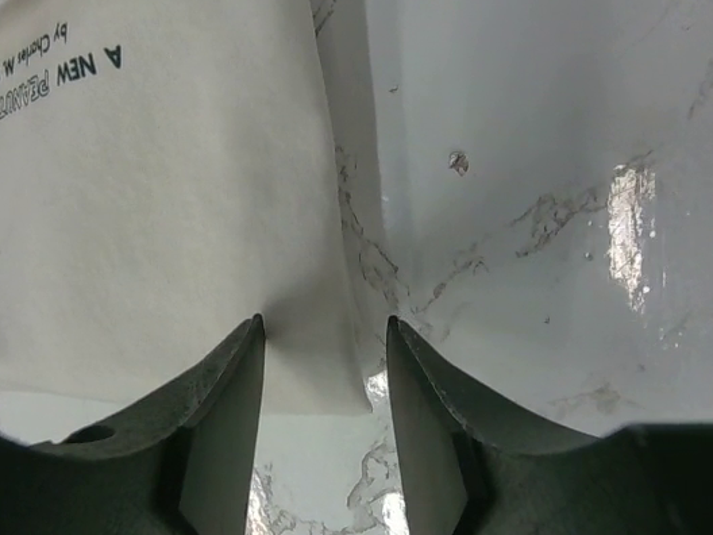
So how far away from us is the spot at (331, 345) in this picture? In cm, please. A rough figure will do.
15

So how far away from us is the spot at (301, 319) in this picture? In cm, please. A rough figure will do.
15

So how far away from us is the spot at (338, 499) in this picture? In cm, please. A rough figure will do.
20

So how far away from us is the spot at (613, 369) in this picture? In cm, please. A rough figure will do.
15

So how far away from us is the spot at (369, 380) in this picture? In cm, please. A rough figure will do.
18

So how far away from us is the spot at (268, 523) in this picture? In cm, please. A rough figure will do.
21

